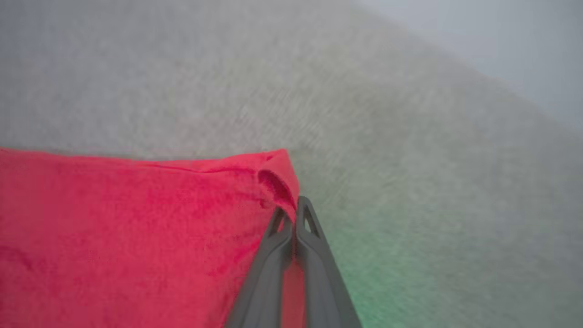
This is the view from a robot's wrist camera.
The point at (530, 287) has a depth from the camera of 140 millimetres.
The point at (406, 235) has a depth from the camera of 139 millimetres.
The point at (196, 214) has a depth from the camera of 119 millimetres.
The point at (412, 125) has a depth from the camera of 162 millimetres.
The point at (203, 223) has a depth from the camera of 119 millimetres.
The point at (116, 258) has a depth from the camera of 114 millimetres.
